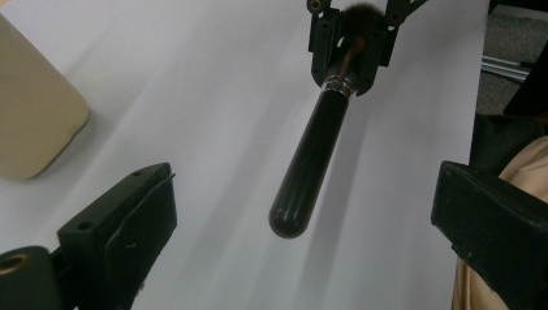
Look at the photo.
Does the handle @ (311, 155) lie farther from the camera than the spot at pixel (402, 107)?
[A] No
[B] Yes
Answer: [A]
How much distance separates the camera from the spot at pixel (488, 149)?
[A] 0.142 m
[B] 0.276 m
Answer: [B]
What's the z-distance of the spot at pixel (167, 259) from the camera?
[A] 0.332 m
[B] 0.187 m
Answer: [B]
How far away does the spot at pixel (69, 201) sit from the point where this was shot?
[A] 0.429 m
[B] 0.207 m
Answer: [B]
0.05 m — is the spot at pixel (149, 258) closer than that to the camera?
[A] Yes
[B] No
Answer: [B]
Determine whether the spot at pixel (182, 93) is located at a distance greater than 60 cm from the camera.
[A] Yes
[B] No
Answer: [B]
